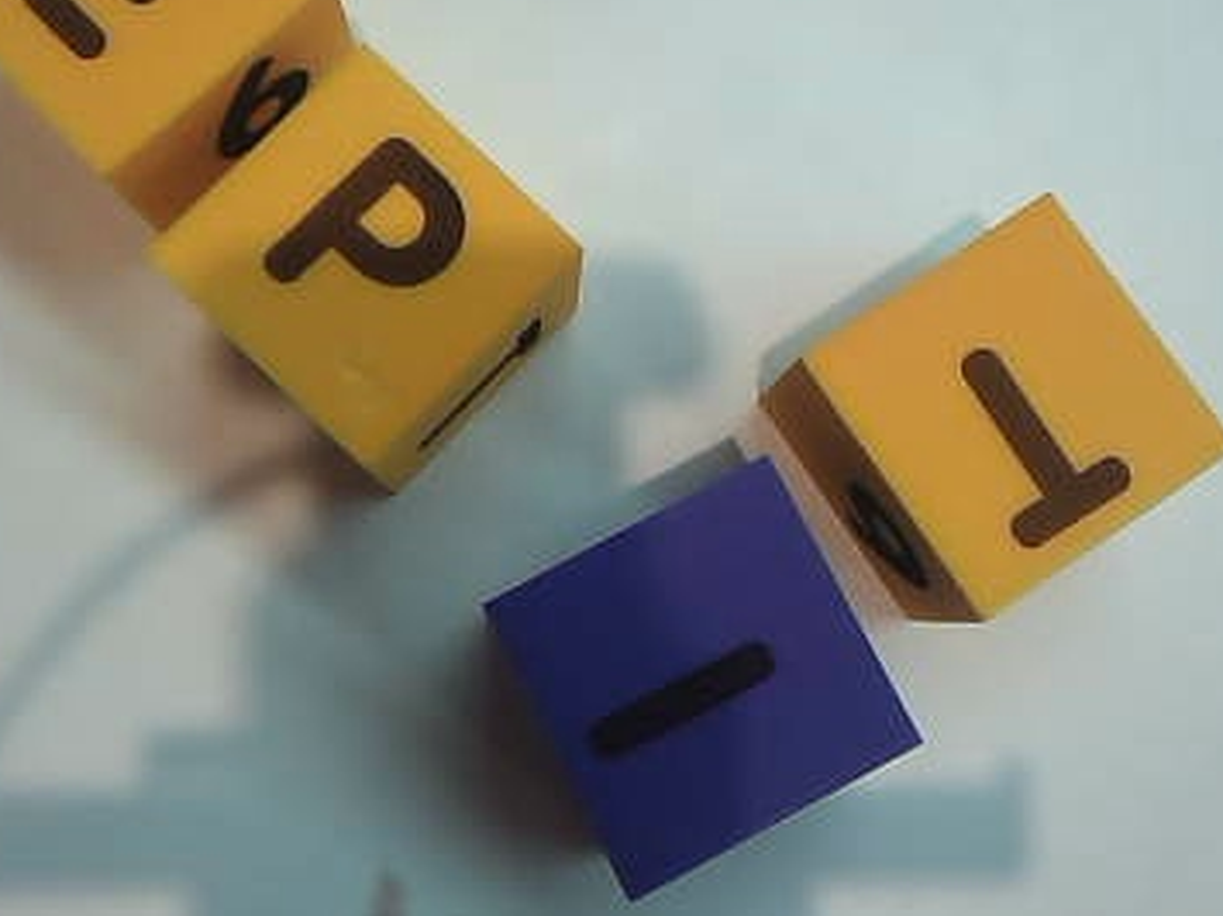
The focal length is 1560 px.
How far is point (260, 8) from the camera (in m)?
0.26
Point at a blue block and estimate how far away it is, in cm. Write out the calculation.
Position in the image: (704, 676)
Endpoints: (622, 531), (777, 822)
Apparent size = √((777 - 622)² + (822 - 531)²) = 330 px
Real size ≈ 5.0 cm
Distance from the camera = focal length × real size / apparent size = 1560 × 5.0 / 330 = 23.6 cm
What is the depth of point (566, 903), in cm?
28.4
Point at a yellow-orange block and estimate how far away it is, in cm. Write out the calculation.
Position in the image: (373, 263)
Endpoints: (267, 374), (484, 157)
Apparent size = √((484 - 267)² + (374 - 157)²) = 307 px
Real size ≈ 4.9 cm
Distance from the camera = focal length × real size / apparent size = 1560 × 4.9 / 307 = 24.9 cm
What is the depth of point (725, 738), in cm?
24.0
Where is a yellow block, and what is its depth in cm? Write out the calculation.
Position in the image: (1004, 411)
Endpoints: (906, 288), (1085, 549)
Apparent size = √((1085 - 906)² + (549 - 288)²) = 316 px
Real size ≈ 5.0 cm
Distance from the camera = focal length × real size / apparent size = 1560 × 5.0 / 316 = 24.7 cm
